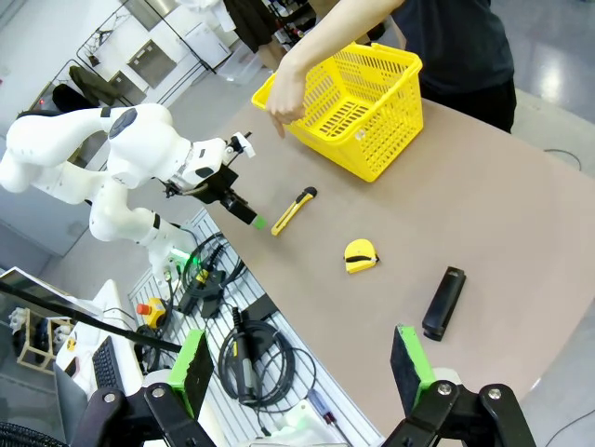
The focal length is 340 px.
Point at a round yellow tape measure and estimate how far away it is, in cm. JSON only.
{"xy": [360, 256], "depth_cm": 62.4}
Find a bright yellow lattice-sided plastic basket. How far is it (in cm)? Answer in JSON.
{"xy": [390, 112], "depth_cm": 59.4}
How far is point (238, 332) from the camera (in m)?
0.839
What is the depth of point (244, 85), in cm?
325.8
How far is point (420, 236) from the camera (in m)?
0.604
